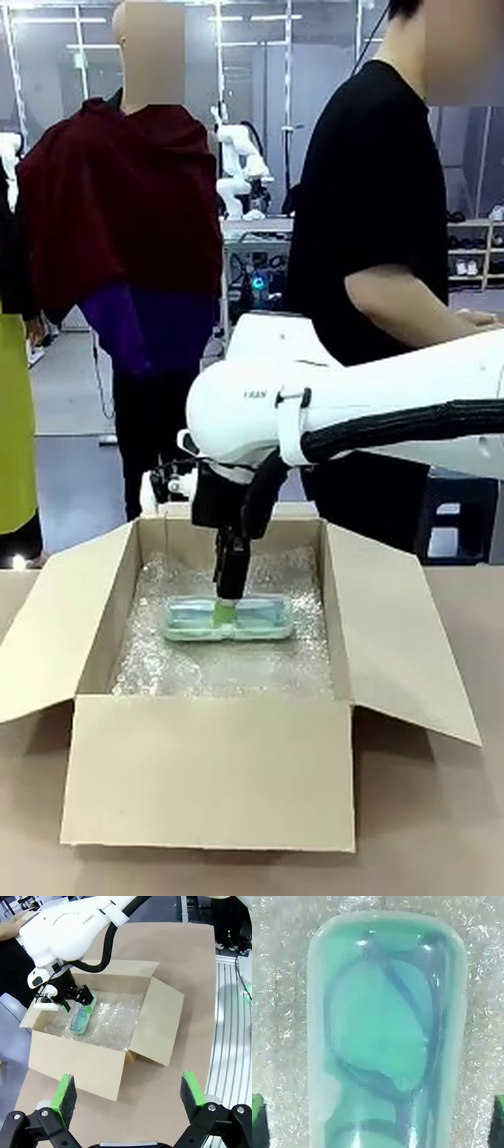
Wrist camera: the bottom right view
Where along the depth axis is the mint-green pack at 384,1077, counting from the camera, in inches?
6.7 in.
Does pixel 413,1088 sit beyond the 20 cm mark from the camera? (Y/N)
N.
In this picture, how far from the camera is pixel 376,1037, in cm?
16.6 cm.
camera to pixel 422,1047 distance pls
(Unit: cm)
16.7 cm.
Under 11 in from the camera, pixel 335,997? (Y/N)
Y.
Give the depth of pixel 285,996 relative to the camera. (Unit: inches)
7.1 in.
